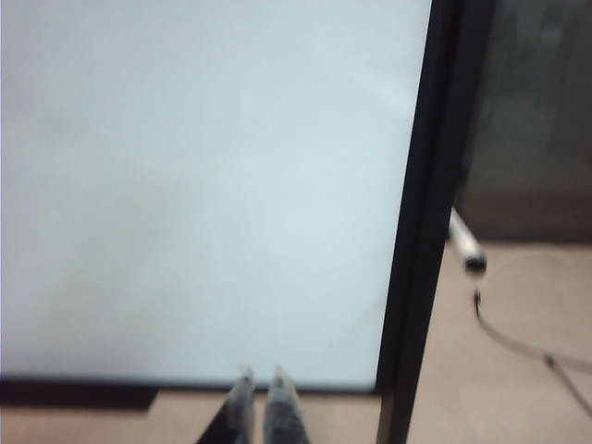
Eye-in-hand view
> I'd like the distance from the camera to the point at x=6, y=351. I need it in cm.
42.3
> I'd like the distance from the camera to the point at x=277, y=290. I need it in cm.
38.6
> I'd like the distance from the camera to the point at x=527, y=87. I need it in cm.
195.7
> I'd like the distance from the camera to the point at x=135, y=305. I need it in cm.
39.7
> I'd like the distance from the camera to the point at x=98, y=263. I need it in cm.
37.8
